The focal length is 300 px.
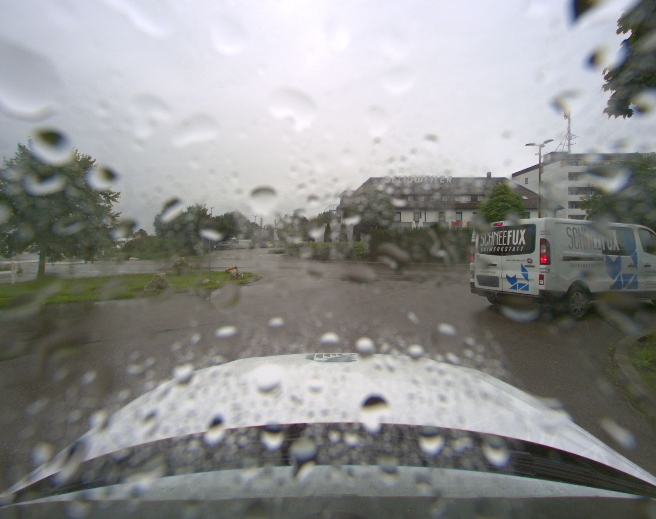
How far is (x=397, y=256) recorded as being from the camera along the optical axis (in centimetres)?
2627

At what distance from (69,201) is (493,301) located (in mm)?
14189

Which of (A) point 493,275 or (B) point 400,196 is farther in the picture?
(B) point 400,196

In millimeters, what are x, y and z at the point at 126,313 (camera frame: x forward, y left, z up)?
(6461, 4245, -1108)

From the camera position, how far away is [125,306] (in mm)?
7185

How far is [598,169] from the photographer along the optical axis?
59.2 m

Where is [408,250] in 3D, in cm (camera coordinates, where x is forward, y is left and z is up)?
(2589, -692, 83)

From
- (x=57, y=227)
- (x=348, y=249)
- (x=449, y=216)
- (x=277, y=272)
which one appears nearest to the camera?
(x=57, y=227)

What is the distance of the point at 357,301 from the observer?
796cm

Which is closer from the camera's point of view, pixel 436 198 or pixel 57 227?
pixel 57 227

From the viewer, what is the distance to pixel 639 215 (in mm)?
23046

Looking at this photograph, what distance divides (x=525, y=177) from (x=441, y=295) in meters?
81.8

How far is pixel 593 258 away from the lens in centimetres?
609

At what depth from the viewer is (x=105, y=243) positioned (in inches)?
482

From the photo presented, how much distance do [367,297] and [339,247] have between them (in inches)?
898

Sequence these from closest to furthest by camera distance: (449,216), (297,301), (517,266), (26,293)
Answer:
(517,266) → (297,301) → (26,293) → (449,216)

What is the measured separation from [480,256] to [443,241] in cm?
1909

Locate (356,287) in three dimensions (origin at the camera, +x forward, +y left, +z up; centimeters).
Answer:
(1038, -98, -92)

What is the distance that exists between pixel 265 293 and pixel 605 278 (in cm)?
817

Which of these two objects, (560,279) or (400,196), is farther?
(400,196)

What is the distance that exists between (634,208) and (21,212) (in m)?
37.6

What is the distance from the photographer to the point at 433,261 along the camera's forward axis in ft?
82.8

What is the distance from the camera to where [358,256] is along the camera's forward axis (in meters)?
27.4
